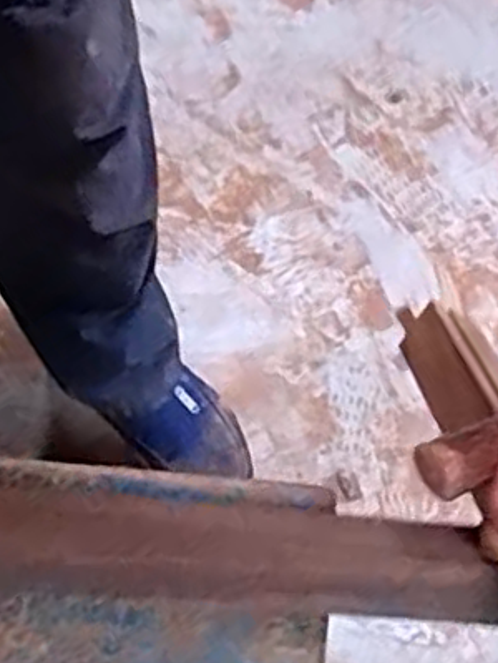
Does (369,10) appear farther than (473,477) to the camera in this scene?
Yes

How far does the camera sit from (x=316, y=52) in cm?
125.5

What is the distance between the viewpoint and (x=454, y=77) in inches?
49.26

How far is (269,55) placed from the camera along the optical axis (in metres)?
1.258

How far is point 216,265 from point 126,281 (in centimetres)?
27.8

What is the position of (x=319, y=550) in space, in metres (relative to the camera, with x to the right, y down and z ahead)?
(0.030, 0.094, 0.421)

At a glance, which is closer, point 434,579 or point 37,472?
point 434,579

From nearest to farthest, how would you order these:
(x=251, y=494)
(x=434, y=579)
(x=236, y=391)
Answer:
(x=434, y=579), (x=251, y=494), (x=236, y=391)

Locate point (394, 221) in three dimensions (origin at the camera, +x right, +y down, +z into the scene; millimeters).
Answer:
(167, -124, 1145)

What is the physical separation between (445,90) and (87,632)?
3.157ft

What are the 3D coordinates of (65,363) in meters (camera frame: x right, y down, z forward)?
(-0.163, 0.030, 0.915)

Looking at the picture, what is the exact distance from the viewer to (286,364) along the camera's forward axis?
1.063m

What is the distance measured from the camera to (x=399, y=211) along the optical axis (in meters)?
1.151

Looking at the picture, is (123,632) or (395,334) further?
(395,334)

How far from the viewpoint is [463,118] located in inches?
48.10

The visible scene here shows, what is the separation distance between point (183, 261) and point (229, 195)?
0.106 metres

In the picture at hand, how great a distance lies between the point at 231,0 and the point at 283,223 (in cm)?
32.9

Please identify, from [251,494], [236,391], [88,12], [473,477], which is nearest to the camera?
[473,477]

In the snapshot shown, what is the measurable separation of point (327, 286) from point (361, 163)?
170 mm

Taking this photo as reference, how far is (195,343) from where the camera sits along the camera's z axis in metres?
1.063

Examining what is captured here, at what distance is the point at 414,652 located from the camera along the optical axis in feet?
3.057

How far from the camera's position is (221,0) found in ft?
4.237

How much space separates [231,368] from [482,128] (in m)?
0.445
